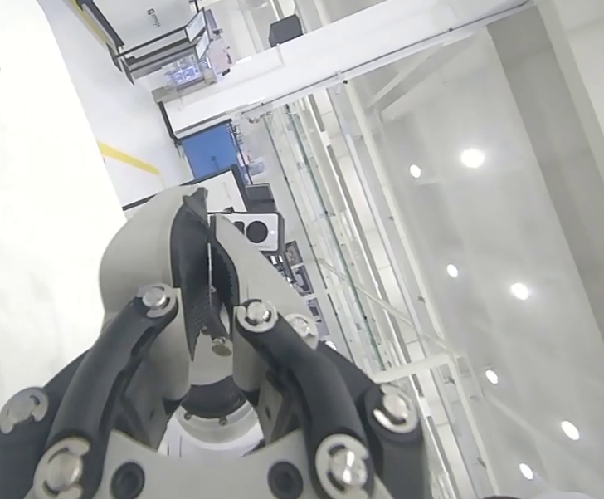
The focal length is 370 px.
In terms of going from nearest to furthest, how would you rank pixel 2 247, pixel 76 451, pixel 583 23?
pixel 76 451, pixel 2 247, pixel 583 23

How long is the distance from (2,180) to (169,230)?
1.021ft

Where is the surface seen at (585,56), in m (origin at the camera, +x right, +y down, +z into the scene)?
(1.638, -1.214, 2.648)

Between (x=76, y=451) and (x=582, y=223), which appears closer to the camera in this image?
(x=76, y=451)

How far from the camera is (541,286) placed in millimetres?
3777

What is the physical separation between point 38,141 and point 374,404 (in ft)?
1.49

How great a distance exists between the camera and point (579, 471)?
4270 millimetres

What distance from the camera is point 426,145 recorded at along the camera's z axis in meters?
4.04

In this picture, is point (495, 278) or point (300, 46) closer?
point (300, 46)

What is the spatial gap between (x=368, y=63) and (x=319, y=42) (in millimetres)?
394

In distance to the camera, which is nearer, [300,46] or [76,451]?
[76,451]

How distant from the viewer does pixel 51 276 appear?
325 millimetres

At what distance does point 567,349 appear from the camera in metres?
3.85

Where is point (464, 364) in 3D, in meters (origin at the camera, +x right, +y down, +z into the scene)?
(1.620, 1.175, 4.923)

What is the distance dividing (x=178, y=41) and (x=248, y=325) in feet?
10.59

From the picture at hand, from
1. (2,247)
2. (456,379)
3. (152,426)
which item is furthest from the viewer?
(456,379)

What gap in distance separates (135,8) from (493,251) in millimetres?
3727

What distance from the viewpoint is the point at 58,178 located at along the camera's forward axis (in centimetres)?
38.2

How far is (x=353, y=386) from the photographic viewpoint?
85mm

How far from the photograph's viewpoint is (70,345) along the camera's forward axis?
13.06 inches

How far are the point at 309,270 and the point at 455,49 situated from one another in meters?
2.75

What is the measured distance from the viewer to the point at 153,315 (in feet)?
0.28

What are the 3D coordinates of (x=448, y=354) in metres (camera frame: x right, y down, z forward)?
(1.450, 1.076, 4.842)
